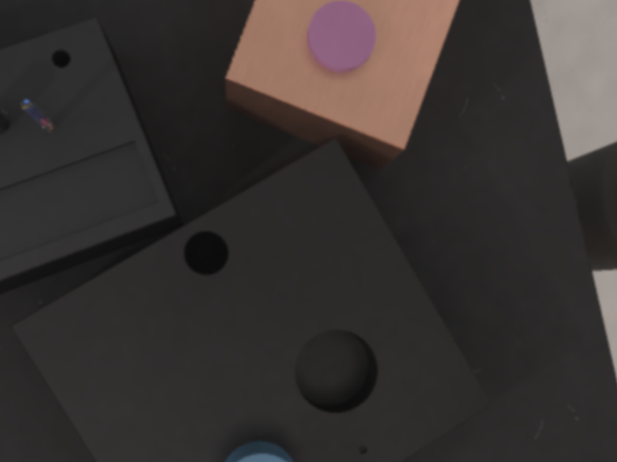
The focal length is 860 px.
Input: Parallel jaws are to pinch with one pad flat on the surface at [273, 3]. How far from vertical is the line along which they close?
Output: 0 deg
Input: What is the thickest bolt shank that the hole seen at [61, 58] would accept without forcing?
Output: 0.01 m
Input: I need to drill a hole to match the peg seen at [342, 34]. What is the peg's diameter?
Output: 0.03 m
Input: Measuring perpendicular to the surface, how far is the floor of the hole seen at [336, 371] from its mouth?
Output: 0.03 m
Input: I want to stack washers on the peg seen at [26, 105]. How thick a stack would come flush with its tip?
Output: 0.05 m
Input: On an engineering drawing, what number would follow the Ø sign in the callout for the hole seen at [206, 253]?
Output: 0.02 m
